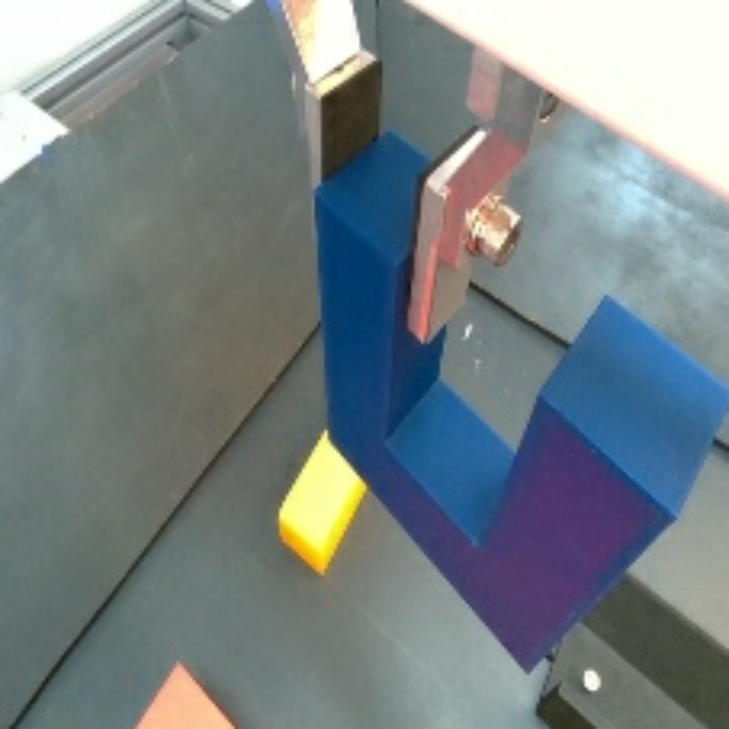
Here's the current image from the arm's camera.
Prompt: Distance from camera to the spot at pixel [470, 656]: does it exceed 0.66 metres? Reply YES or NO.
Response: NO

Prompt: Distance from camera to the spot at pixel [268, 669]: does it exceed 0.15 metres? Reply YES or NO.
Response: YES

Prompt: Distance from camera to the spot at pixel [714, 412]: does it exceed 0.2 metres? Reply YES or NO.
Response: NO

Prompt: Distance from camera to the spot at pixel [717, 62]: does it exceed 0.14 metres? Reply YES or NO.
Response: NO

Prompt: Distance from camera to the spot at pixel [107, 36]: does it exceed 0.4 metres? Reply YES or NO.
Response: YES

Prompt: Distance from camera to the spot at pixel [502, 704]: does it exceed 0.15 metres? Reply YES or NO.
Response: YES

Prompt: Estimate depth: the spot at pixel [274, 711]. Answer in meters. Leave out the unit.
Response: 0.330

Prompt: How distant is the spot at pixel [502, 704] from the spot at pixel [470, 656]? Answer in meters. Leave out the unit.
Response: 0.029

